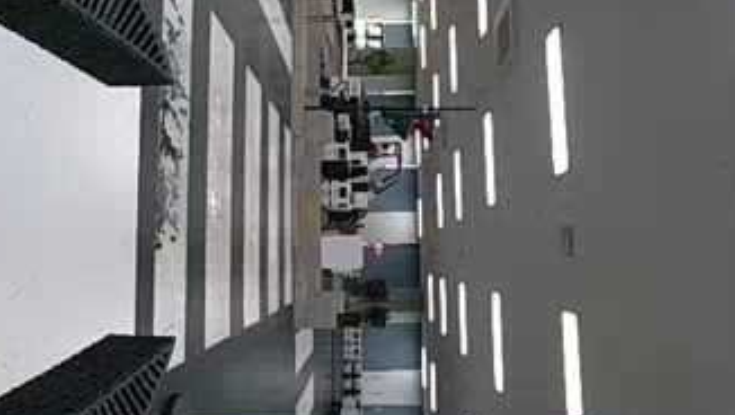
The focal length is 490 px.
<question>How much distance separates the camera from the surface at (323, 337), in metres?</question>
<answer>I'd say 10.077 metres.</answer>
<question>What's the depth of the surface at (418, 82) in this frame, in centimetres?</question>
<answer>Close to 1137.1 centimetres.</answer>
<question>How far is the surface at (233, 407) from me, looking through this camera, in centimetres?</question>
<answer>The surface at (233, 407) sits about 361.3 centimetres away.</answer>
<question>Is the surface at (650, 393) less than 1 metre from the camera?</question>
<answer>Nope</answer>
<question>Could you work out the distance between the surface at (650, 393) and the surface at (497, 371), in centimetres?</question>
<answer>Best guess: 353.7 centimetres.</answer>
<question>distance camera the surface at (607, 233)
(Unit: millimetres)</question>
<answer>I'd estimate 3453 millimetres.</answer>
